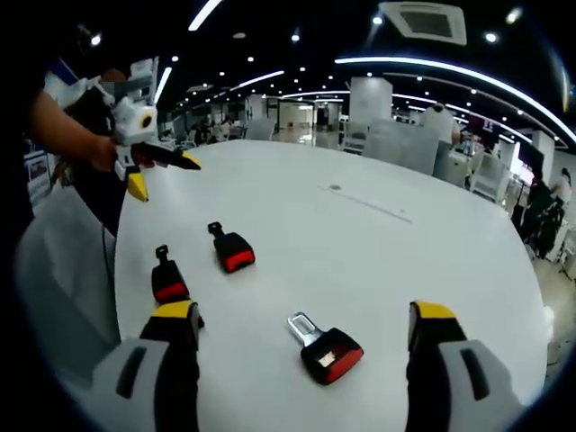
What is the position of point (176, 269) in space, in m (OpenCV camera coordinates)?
(-0.169, 0.070, 0.228)

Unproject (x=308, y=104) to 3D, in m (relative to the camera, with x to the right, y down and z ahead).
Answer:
(0.445, -3.931, 5.604)

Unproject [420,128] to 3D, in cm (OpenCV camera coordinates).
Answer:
(70.2, -51.5, 79.9)

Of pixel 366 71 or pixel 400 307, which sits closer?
pixel 400 307

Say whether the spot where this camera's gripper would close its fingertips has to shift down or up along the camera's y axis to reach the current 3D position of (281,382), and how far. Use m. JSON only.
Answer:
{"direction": "down", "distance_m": 0.097}

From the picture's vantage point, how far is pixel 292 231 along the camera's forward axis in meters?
0.362

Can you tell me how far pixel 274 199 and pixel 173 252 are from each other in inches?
11.14

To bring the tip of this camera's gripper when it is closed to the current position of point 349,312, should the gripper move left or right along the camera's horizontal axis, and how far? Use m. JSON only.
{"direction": "right", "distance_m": 0.064}

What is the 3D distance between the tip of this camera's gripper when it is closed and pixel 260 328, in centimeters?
10.1

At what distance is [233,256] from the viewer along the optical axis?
256 millimetres

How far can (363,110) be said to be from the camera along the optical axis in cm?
396.1

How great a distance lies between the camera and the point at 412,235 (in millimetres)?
352

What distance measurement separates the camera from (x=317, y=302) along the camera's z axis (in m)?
0.225

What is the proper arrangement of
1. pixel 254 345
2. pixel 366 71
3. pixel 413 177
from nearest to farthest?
pixel 254 345
pixel 413 177
pixel 366 71

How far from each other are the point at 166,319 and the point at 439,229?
517mm

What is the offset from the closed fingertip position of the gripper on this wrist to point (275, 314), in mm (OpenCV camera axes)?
(-27, 52, 84)

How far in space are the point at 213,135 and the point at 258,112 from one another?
6.220ft

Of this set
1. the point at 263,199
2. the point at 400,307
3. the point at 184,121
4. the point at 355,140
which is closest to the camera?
the point at 400,307

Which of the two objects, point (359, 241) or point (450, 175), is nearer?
point (359, 241)

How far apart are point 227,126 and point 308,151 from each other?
15.472 feet

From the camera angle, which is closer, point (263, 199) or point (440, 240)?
point (440, 240)

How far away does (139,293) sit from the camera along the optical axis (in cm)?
20.4

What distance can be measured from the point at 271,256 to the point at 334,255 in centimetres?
10.3

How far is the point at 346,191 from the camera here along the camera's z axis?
0.549 meters

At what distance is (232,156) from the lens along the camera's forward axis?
1.020 meters

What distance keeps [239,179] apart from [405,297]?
596 mm

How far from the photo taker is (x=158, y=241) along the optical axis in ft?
1.050
